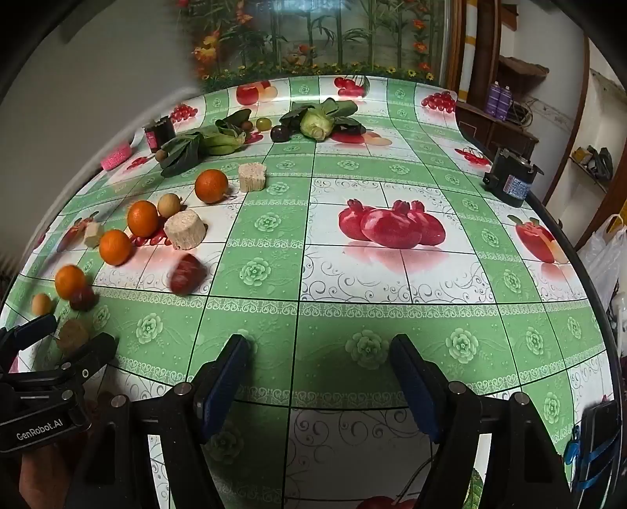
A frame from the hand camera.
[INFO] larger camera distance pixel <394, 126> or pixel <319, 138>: pixel <394, 126>
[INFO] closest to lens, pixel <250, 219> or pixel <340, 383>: pixel <340, 383>
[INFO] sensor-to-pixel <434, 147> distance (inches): 11.9
